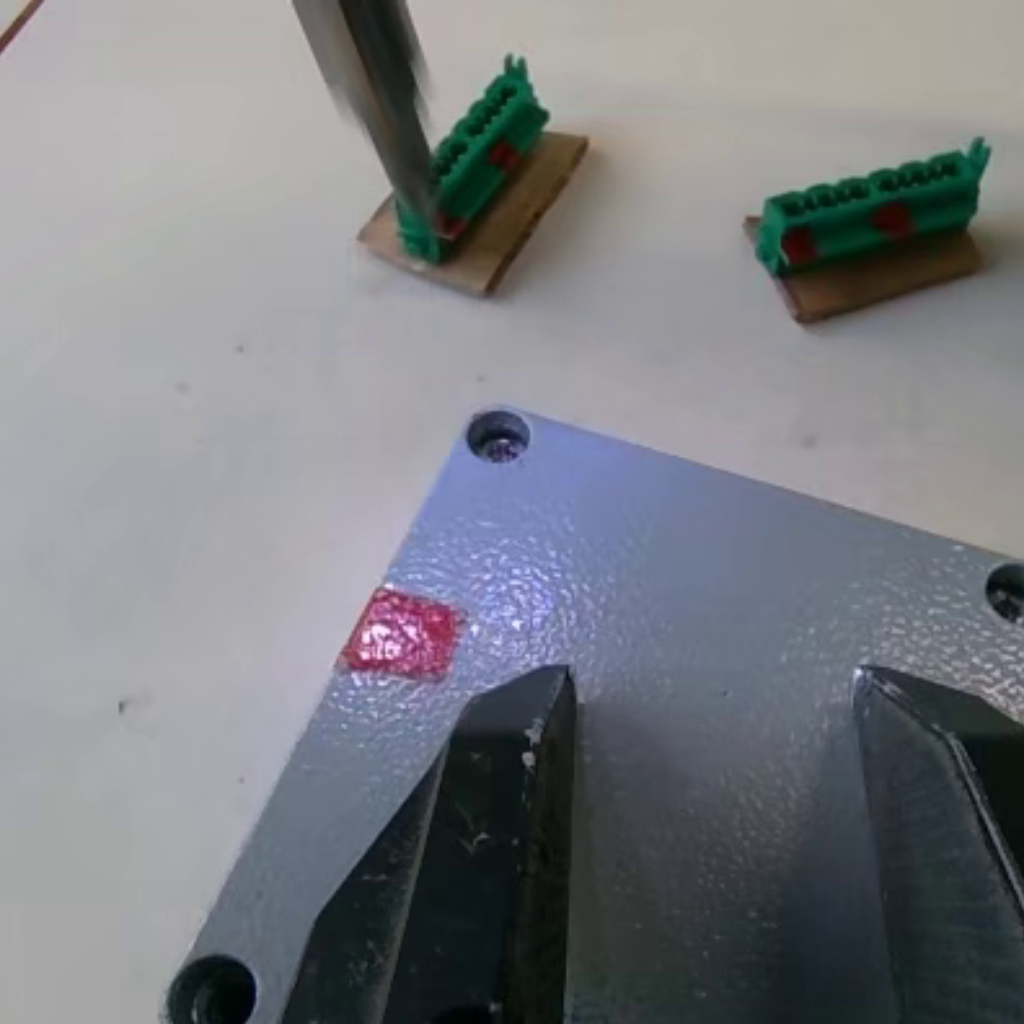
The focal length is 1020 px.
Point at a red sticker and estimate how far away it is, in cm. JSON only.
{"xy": [404, 634], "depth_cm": 10.8}
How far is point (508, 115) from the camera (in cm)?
21.0
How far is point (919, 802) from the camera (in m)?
0.082
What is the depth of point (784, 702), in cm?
10.4
